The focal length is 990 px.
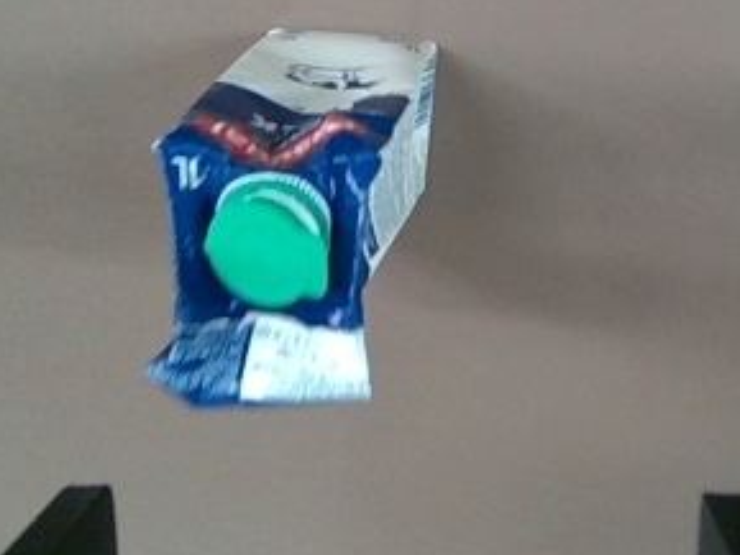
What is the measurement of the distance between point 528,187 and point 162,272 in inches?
7.07

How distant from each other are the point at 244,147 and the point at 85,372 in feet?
0.894

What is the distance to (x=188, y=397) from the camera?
0.281 metres

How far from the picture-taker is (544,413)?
0.497m

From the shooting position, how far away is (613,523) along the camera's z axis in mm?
517

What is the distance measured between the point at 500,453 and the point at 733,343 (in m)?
0.128

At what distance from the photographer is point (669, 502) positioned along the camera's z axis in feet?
1.668

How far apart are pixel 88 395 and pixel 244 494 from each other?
94 millimetres

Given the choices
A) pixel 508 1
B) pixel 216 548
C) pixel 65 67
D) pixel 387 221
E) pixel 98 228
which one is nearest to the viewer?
pixel 387 221

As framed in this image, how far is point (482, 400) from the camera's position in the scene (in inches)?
19.60

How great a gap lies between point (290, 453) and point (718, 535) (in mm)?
398

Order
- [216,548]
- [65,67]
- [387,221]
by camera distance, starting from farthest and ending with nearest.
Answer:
[216,548]
[65,67]
[387,221]

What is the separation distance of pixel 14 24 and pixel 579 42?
253 millimetres

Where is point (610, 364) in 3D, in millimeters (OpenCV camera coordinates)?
(118, 42, 482)

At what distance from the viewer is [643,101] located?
1.411 feet

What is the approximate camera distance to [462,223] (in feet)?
1.520

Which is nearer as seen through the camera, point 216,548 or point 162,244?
point 162,244

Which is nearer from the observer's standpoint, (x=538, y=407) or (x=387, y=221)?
(x=387, y=221)

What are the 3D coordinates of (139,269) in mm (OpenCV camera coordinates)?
(-109, -5, 492)

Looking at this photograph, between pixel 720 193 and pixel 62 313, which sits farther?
pixel 62 313

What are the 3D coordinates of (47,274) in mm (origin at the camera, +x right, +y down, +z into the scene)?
(-153, -3, 499)

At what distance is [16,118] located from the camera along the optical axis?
18.47 inches

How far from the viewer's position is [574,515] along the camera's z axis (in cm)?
51.7
